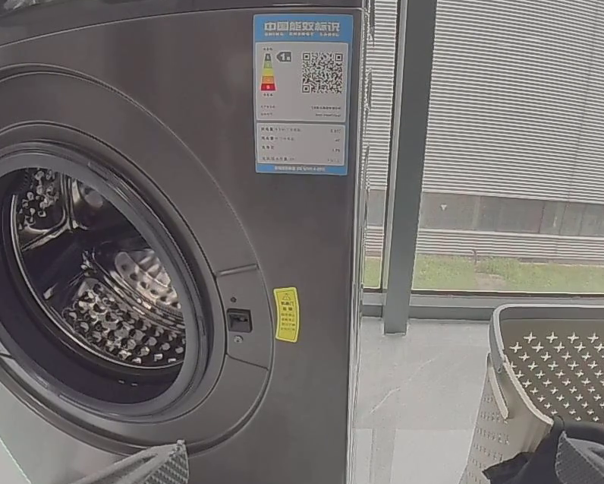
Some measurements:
the point at (557, 164) camera distance - 0.960 meters
the washing machine at (151, 169) camera distance - 0.309 meters
the point at (463, 235) camera distance - 1.092 meters
